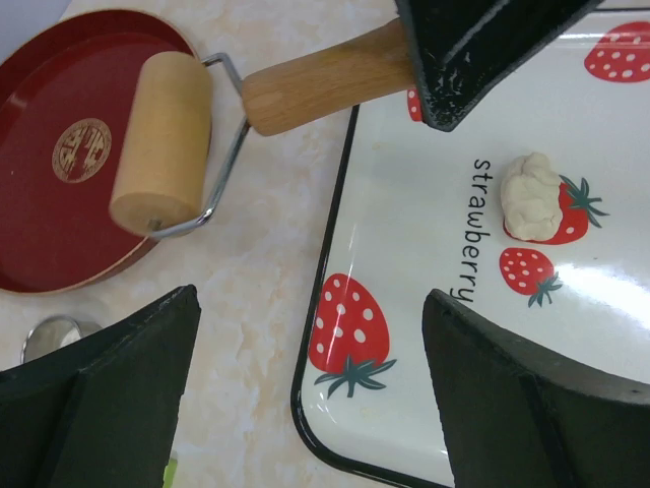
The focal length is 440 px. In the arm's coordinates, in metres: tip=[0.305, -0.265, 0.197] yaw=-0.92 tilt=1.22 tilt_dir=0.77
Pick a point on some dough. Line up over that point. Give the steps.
Dough: at (530, 183)
Going straight down, the gripper lands at: (384, 349)
Offset right in the picture ≈ 0.105 m
Offset up in the picture ≈ 0.101 m
Picture right, in the arm's axes = (cos(yaw), sin(yaw)) = (cos(-0.92), sin(-0.92)) = (0.606, -0.796)
Picture up, in the arm's axes = (-sin(yaw), cos(yaw)) = (0.796, 0.606)
Move = offset right · picture right + offset up · picture up = 0.105 · (0.606, -0.796) + 0.101 · (0.796, 0.606) = (0.144, -0.022) m
Goal = tip + move = (0.305, -0.265) + (0.144, -0.022) = (0.449, -0.287) m
Distance to move = √(0.144² + (-0.022)²) = 0.146 m
Already lined up (within 0.02 m)? 0.146 ≥ 0.02, so no
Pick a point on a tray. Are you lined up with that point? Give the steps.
Tray: at (623, 307)
Going straight down, the gripper lands at: (384, 349)
Offset right in the picture ≈ 0.151 m
Offset up in the picture ≈ 0.022 m
Picture right, in the arm's axes = (cos(yaw), sin(yaw)) = (cos(-0.92), sin(-0.92)) = (0.606, -0.796)
Picture up, in the arm's axes = (-sin(yaw), cos(yaw)) = (0.796, 0.606)
Move = offset right · picture right + offset up · picture up = 0.151 · (0.606, -0.796) + 0.022 · (0.796, 0.606) = (0.109, -0.107) m
Goal = tip + move = (0.305, -0.265) + (0.109, -0.107) = (0.414, -0.372) m
Distance to move = √(0.109² + (-0.107)²) = 0.153 m
Lined up (within 0.02 m)? 0.153 ≥ 0.02, so no
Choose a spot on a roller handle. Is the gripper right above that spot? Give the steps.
Roller handle: at (356, 71)
Going straight down, the gripper lands at: (384, 349)
Offset right in the picture ≈ 0.020 m, after correcting for the viewing angle (in raw pixels, the point is left of the landing spot)
Offset up in the picture ≈ 0.092 m
Picture right, in the arm's axes = (cos(yaw), sin(yaw)) = (cos(-0.92), sin(-0.92)) = (0.606, -0.796)
Picture up, in the arm's axes = (-sin(yaw), cos(yaw)) = (0.796, 0.606)
Move = offset right · picture right + offset up · picture up = 0.020 · (0.606, -0.796) + 0.092 · (0.796, 0.606) = (0.085, 0.040) m
Goal = tip + move = (0.305, -0.265) + (0.085, 0.040) = (0.390, -0.225) m
Distance to move = √(0.085² + 0.040²) = 0.094 m
Lined up (within 0.02 m)? 0.094 ≥ 0.02, so no
